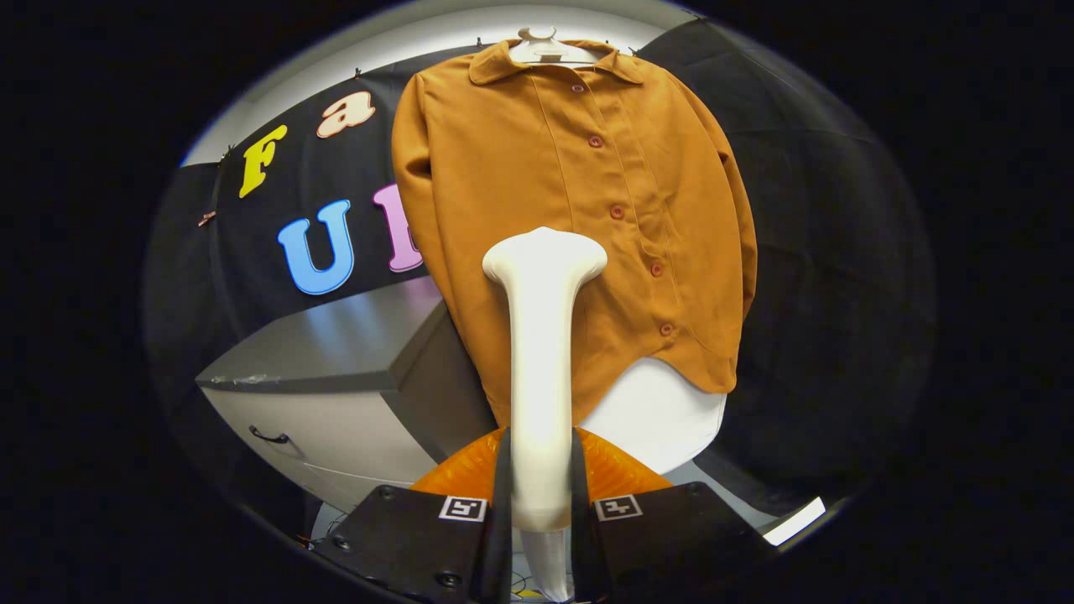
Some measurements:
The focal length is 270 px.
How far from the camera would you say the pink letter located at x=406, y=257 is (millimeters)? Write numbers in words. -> seven hundred seventy-one millimetres
